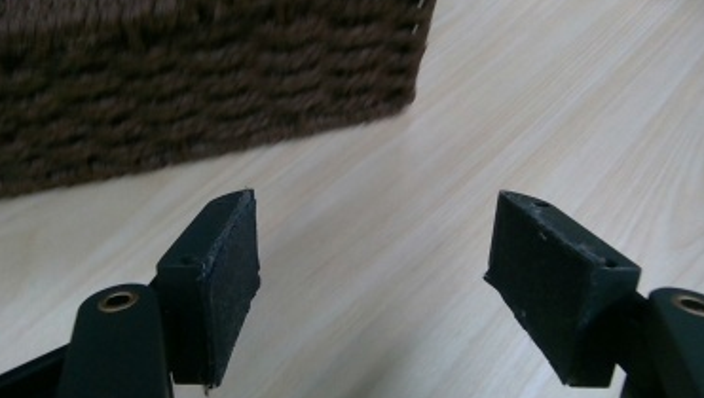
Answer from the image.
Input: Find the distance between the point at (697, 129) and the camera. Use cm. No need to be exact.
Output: 21 cm
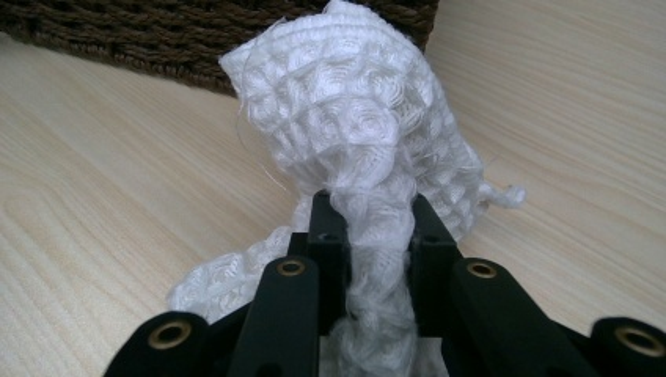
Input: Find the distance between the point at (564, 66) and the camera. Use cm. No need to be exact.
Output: 24 cm
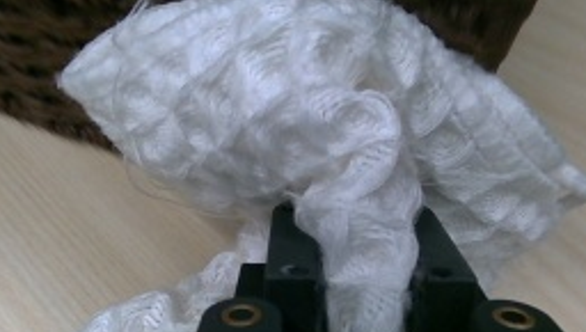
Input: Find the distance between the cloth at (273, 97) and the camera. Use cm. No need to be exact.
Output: 8 cm
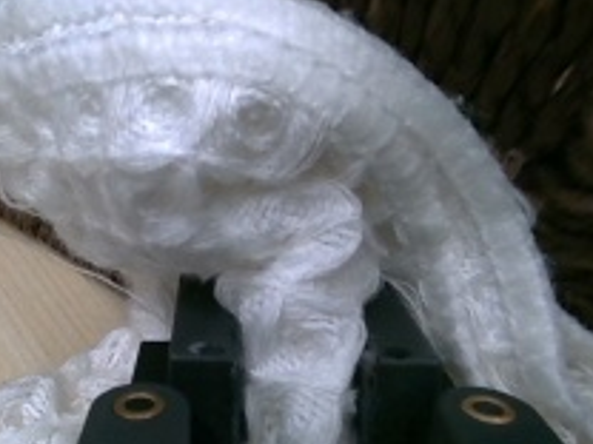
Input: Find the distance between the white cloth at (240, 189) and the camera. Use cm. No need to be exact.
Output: 8 cm
